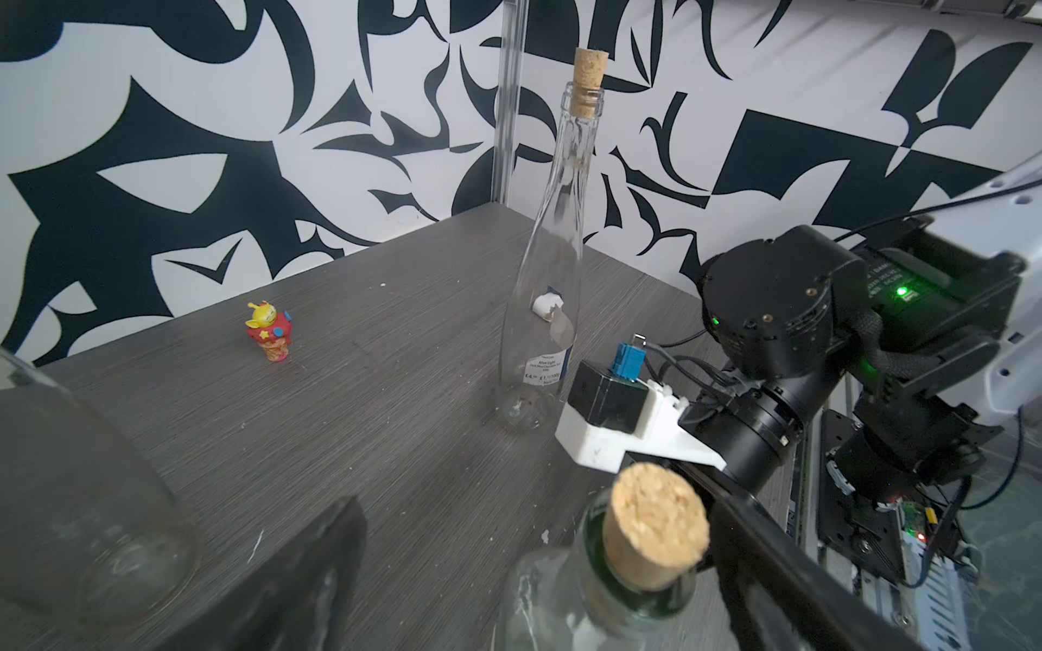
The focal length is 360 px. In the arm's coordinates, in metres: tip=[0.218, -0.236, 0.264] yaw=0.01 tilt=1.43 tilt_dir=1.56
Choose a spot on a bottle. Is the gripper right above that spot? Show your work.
Bottle: at (649, 536)
Where the gripper would land: below the picture
Offset right in the picture ≈ 0.029 m
Offset up in the picture ≈ -0.005 m, ignoring height (the point only appears above the landing spot because of the viewpoint)
Picture right, in the arm's axes = (cos(yaw), sin(yaw)) = (cos(0.01), sin(0.01)) = (1.000, 0.010)
Picture up, in the arm's axes = (-sin(yaw), cos(yaw)) = (-0.010, 1.000)
Move = offset right * picture right + offset up * picture up = 0.029 * (1.000, 0.010) + (-0.005) * (-0.010, 1.000) = (0.029, -0.005) m
Target = tip + move = (0.218, -0.236) + (0.029, -0.005) = (0.247, -0.241) m
Length of the move = sqrt(0.029^2 + (-0.005)^2) = 0.029 m
Lined up (within 0.02 m)? 0.029 >= 0.02, so no
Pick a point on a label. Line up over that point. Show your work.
Label: at (544, 369)
Where the gripper would land: below the picture
Offset right in the picture ≈ 0.031 m
Offset up in the picture ≈ 0.205 m
Picture right, in the arm's axes = (cos(yaw), sin(yaw)) = (cos(0.01), sin(0.01)) = (1.000, 0.010)
Picture up, in the arm's axes = (-sin(yaw), cos(yaw)) = (-0.010, 1.000)
Move = offset right * picture right + offset up * picture up = 0.031 * (1.000, 0.010) + 0.205 * (-0.010, 1.000) = (0.029, 0.205) m
Target = tip + move = (0.218, -0.236) + (0.029, 0.205) = (0.247, -0.031) m
Length of the move = sqrt(0.029^2 + 0.205^2) = 0.207 m
Already lined up (within 0.02 m)? 0.207 >= 0.02, so no
